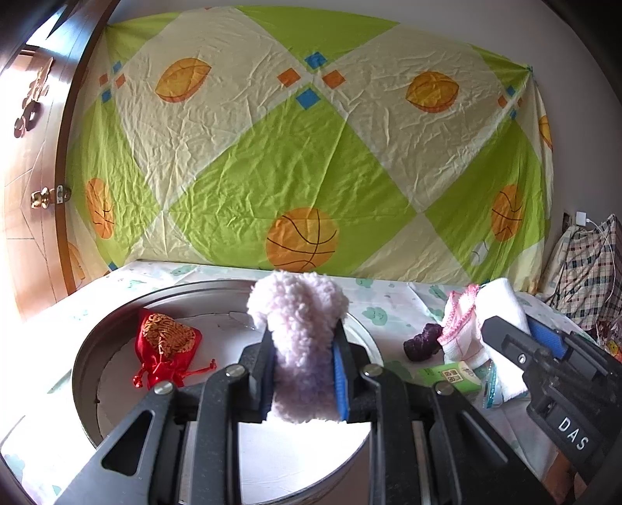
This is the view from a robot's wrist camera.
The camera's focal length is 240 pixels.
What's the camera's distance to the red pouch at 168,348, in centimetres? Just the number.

19.9

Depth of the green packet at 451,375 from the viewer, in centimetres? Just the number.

19.4

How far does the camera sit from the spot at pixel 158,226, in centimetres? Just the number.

47.4

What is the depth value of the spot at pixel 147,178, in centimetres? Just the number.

43.2

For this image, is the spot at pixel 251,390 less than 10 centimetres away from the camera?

Yep

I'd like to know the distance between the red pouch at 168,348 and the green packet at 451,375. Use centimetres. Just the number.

29.1

